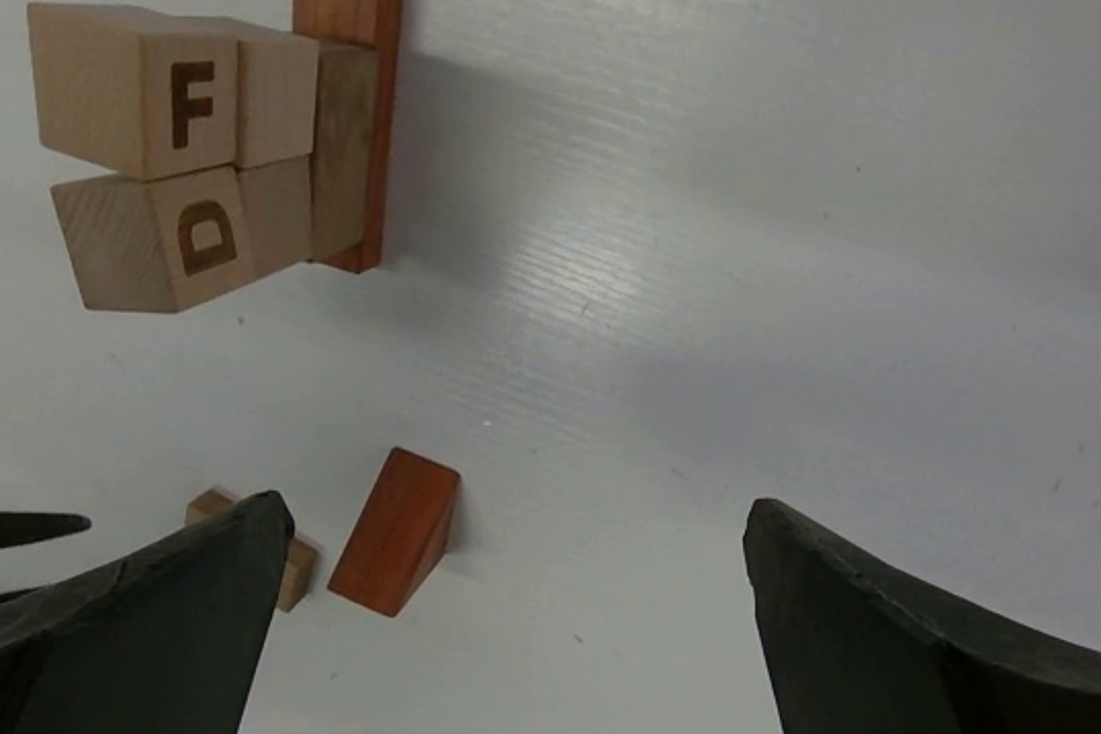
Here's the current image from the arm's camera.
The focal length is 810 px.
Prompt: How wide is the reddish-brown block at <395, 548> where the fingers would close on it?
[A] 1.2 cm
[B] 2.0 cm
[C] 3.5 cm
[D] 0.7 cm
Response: C

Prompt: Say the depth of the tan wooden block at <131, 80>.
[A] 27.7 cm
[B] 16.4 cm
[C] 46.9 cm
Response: B

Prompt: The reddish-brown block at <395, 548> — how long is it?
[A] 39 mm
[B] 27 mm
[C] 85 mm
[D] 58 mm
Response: D

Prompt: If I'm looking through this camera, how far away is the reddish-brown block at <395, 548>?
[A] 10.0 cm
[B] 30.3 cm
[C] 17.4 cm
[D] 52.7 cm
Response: B

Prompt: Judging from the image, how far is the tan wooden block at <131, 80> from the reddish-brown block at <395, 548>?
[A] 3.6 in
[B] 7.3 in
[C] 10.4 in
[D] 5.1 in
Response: B

